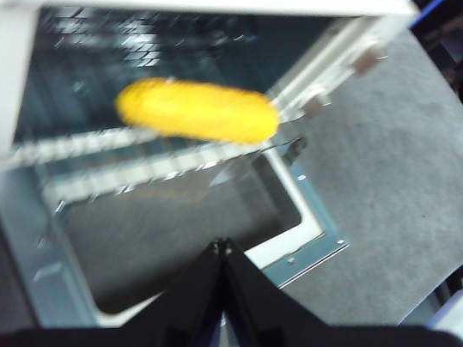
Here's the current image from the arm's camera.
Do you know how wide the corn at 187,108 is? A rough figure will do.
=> About 4 cm
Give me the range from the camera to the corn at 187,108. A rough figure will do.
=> About 30 cm
